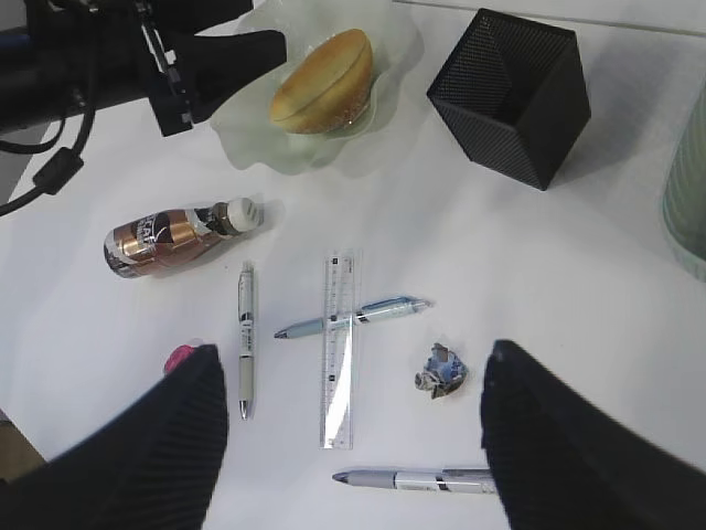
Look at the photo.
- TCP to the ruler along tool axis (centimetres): 28.6
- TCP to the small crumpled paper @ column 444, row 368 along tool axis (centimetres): 23.3
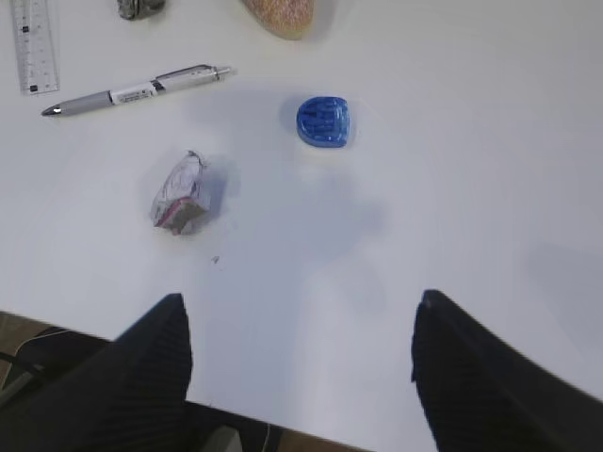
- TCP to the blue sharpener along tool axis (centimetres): 23.9
